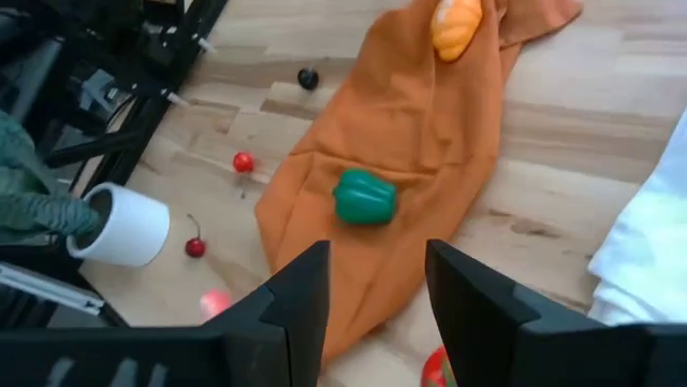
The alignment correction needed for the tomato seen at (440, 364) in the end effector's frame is 1.8 inches right and 4.7 inches down.
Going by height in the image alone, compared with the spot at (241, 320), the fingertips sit higher.
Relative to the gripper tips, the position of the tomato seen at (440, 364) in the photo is lower.
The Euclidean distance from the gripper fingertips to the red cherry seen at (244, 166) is 13.3 inches.
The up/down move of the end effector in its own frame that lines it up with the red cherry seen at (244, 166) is 2.3 inches down.
